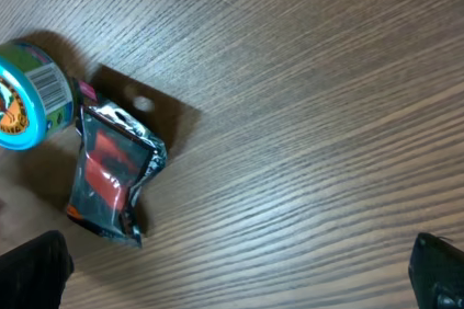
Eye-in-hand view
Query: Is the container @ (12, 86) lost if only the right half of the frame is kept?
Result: Yes
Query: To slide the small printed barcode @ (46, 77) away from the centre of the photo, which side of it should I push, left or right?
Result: Right
